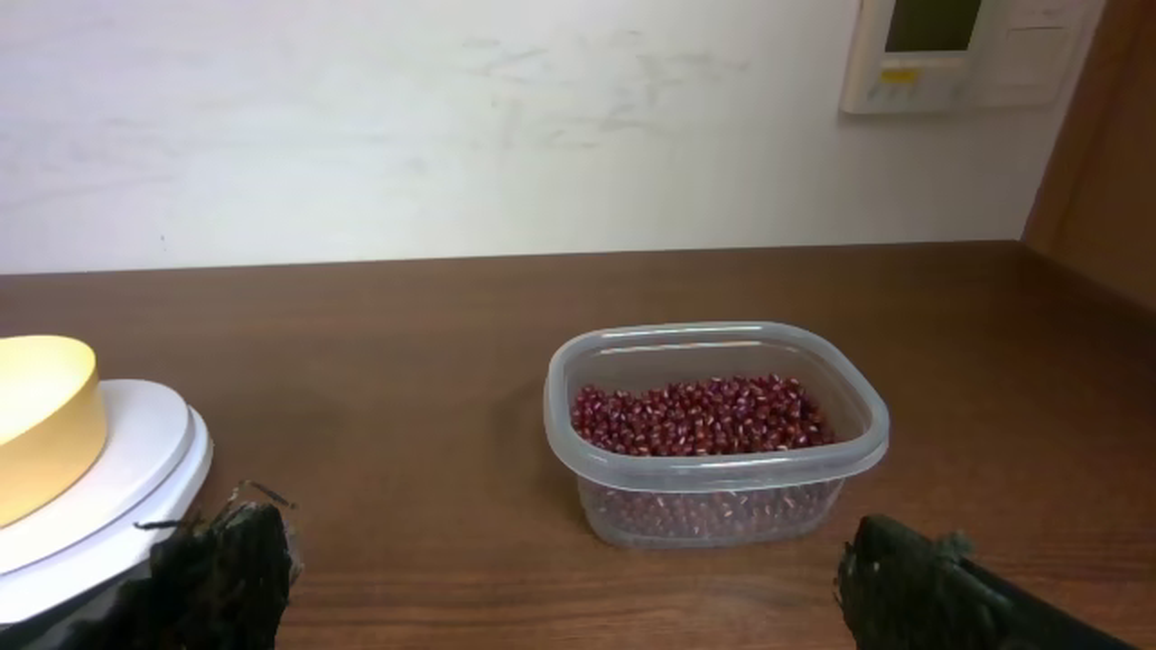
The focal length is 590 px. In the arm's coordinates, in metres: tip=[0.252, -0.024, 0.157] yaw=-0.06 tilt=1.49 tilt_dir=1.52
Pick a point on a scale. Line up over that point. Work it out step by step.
Scale: at (74, 544)
Going straight down, the gripper lands: below the image
Offset right in the image ≈ -0.235 m
Offset up in the image ≈ 0.117 m
Image right, in the arm's axes = (cos(yaw), sin(yaw)) = (cos(-0.06), sin(-0.06)) = (0.998, -0.060)
Image up, in the arm's axes = (-sin(yaw), cos(yaw)) = (0.060, 0.998)
Move = offset right × image right + offset up × image up = -0.235 × (0.998, -0.060) + 0.117 × (0.060, 0.998) = (-0.228, 0.131) m
New position = tip + move = (0.252, -0.024) + (-0.228, 0.131) = (0.024, 0.107) m
Length of the move = √((-0.228)² + 0.131²) = 0.263 m
Already lined up (within 0.02 m)? 0.263 ≥ 0.02, so no
